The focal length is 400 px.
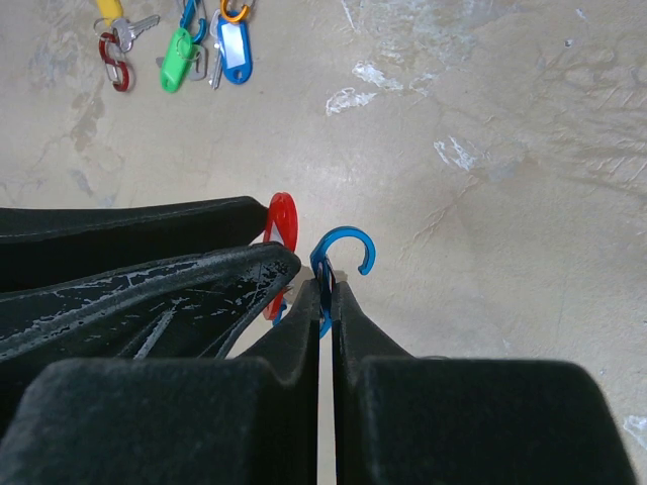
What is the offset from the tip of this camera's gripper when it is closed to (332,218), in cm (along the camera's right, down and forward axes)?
(0.2, -3.5, 10.8)

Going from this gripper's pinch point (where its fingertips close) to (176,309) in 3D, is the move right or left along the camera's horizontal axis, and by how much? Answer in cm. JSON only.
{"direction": "left", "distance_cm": 3.9}

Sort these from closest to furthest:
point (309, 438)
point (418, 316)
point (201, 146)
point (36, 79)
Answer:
point (309, 438), point (418, 316), point (201, 146), point (36, 79)

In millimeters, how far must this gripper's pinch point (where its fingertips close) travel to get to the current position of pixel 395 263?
101

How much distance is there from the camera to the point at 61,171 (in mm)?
385

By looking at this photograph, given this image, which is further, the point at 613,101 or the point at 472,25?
the point at 472,25

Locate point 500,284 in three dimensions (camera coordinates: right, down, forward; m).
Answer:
(0.093, 0.020, 0.216)

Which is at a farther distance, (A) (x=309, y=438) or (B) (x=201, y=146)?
(B) (x=201, y=146)

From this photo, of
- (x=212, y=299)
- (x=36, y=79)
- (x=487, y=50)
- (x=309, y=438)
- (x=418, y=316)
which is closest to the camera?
(x=309, y=438)

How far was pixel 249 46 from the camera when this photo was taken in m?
0.270

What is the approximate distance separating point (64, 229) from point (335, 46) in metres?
0.198

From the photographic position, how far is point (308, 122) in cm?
25.7

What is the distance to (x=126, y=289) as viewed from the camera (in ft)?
0.303

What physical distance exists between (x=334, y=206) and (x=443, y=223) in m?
0.070

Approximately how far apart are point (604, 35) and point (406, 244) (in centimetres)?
13.8

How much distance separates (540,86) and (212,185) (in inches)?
8.75

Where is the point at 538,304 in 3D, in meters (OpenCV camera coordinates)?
(0.110, 0.030, 0.209)

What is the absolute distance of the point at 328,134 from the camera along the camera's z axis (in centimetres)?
25.2

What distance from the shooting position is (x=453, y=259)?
22.6cm

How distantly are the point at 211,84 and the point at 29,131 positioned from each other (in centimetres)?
24.8

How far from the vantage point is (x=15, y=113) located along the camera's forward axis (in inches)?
16.06

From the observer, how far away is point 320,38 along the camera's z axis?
0.247m

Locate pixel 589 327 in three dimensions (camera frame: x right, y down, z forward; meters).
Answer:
(0.132, 0.041, 0.199)

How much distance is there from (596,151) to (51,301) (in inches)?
8.84

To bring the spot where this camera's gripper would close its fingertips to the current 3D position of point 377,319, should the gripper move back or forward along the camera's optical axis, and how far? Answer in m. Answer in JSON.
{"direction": "forward", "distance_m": 0.102}

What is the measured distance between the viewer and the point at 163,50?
30.7cm

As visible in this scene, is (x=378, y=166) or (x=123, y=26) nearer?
(x=378, y=166)
